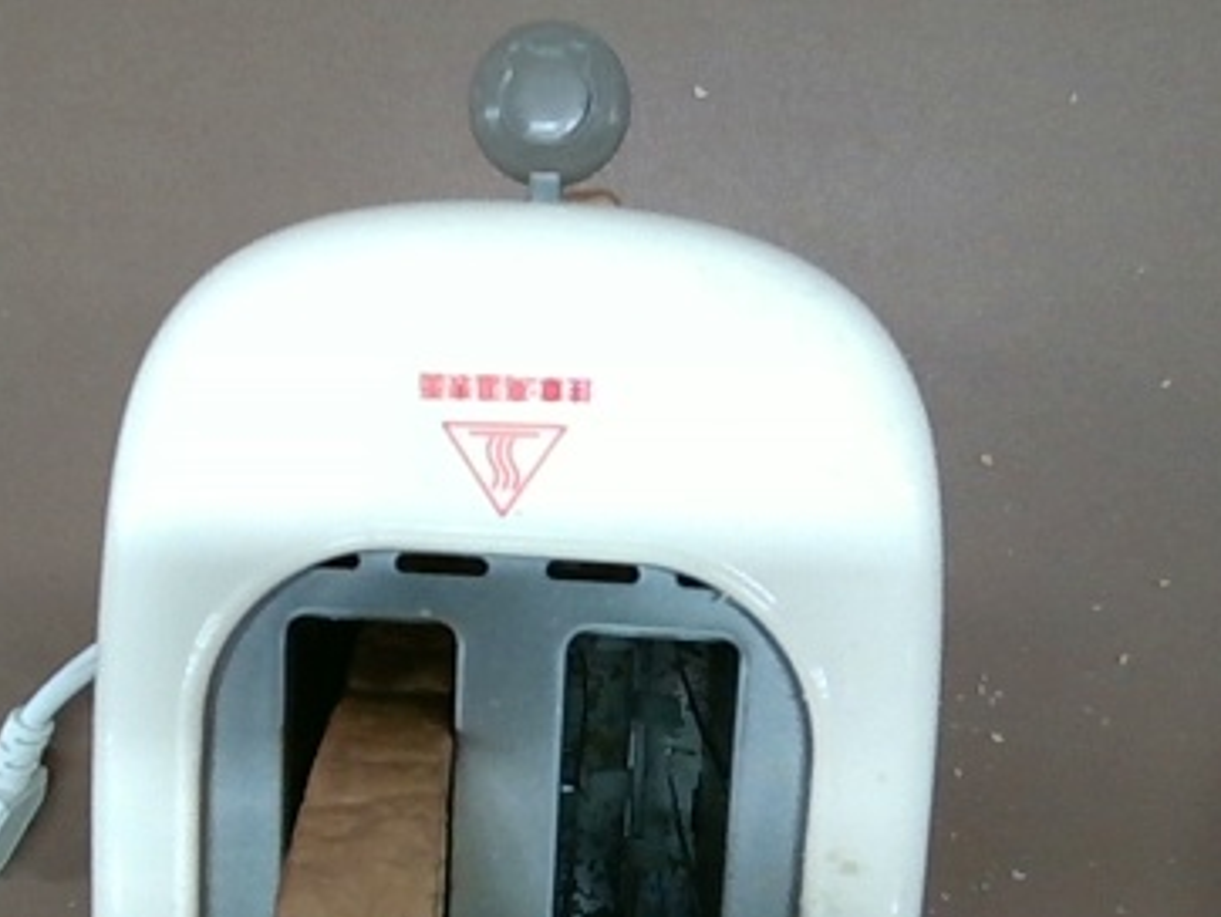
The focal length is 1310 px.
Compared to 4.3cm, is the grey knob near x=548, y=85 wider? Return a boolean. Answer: False
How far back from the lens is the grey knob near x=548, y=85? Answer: 7.6in.
